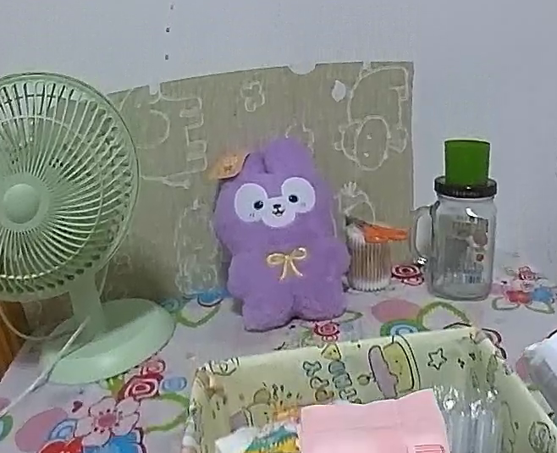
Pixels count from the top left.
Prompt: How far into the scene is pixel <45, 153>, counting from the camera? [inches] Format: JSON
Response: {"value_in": 16.8}

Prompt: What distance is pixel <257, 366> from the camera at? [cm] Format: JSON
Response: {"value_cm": 32.8}

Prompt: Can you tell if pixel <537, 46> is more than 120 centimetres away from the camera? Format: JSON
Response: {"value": false}

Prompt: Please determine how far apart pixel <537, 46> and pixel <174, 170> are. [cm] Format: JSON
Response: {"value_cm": 51.0}

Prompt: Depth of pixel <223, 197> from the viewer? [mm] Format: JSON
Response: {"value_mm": 612}

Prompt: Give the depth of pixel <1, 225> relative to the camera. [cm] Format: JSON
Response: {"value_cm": 42.1}

